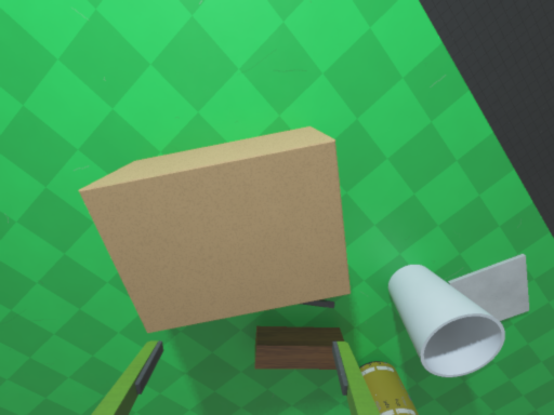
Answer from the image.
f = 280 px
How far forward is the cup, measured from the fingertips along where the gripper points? 5.0 inches
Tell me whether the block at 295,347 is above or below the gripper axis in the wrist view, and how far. 6.6 inches down
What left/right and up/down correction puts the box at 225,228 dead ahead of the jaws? 1.0 inches left, then 0.6 inches up
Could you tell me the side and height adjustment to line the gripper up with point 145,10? 3.7 inches left, then 6.9 inches up
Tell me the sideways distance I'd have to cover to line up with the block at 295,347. 1.3 inches right
